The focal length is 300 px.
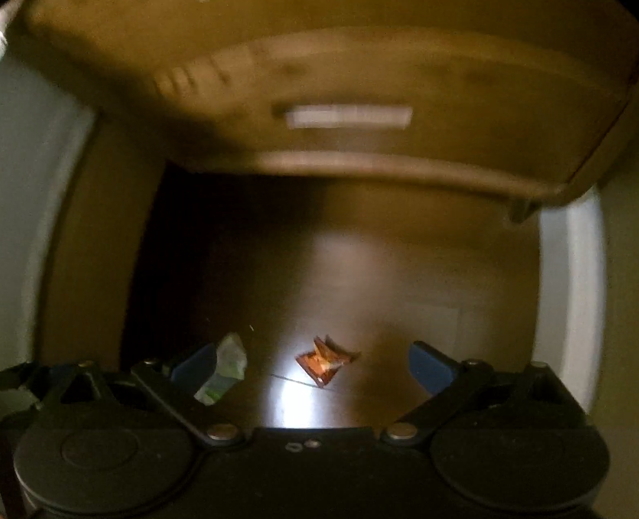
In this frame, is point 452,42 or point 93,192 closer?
point 452,42

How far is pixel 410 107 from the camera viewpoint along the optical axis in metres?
0.192

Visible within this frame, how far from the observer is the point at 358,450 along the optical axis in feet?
0.164

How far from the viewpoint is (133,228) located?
334 mm

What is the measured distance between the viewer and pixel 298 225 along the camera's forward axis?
459 mm

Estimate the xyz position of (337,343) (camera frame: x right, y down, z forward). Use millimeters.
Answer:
(25, 115, 401)

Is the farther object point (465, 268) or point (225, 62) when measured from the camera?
point (465, 268)

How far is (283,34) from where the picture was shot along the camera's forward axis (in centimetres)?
14.5

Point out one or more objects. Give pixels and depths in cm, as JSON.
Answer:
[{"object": "orange wrapper", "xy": [324, 359], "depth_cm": 40.0}]

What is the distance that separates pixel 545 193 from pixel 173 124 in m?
0.382

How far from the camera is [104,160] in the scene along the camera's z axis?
0.272 metres

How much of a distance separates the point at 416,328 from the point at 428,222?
0.484 feet

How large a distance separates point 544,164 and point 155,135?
39.2 cm

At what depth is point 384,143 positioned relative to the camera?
24.4 cm

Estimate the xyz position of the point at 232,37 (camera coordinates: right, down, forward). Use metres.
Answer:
(-0.054, -0.143, 0.149)

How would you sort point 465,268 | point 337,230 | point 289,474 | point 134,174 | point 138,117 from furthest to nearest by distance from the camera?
point 337,230, point 465,268, point 134,174, point 138,117, point 289,474

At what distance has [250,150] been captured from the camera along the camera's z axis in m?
0.305

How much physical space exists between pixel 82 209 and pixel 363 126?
303 millimetres
